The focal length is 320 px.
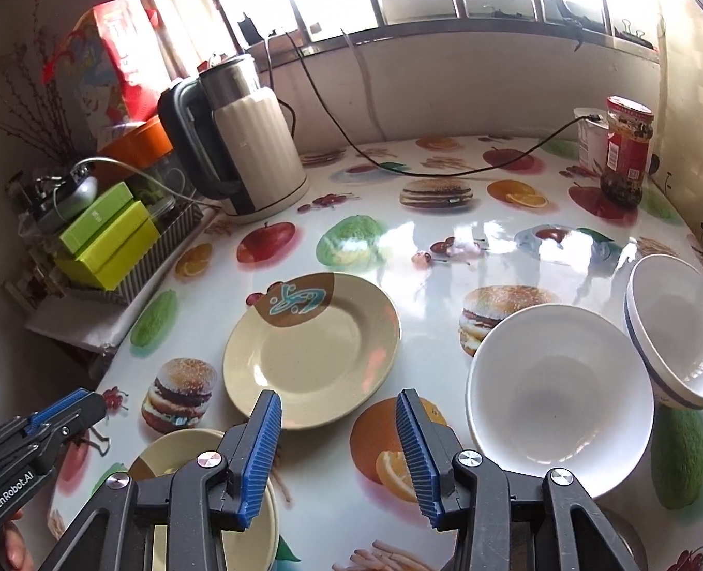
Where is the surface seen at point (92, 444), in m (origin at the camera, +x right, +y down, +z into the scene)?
(-0.290, 0.170, 0.233)

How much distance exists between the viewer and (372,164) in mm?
498

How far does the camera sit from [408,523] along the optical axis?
0.482ft

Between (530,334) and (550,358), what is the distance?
0.021 meters

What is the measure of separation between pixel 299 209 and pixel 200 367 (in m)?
0.257

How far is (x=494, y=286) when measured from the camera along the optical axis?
0.257 m

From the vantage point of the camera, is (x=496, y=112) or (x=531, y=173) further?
(x=496, y=112)

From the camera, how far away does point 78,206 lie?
380 mm

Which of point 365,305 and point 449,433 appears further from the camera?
point 365,305

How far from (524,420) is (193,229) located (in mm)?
568

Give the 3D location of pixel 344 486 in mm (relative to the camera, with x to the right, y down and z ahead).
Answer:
(-3, 127, 173)

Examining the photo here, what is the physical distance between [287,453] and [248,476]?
15.0 cm

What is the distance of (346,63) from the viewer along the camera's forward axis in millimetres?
472

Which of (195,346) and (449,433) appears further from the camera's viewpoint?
(195,346)

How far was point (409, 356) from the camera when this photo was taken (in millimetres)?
231

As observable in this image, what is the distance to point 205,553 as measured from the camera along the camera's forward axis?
0.039 m

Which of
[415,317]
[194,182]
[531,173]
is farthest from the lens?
[531,173]

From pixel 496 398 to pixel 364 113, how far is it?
547 mm

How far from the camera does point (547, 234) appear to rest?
0.941 ft

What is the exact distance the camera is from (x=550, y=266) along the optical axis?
257mm

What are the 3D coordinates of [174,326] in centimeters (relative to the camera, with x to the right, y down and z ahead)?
(-20.8, 4.5, 32.9)

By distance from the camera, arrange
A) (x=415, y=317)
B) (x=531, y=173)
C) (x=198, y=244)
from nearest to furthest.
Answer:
(x=415, y=317), (x=531, y=173), (x=198, y=244)

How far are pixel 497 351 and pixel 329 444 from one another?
0.125 meters
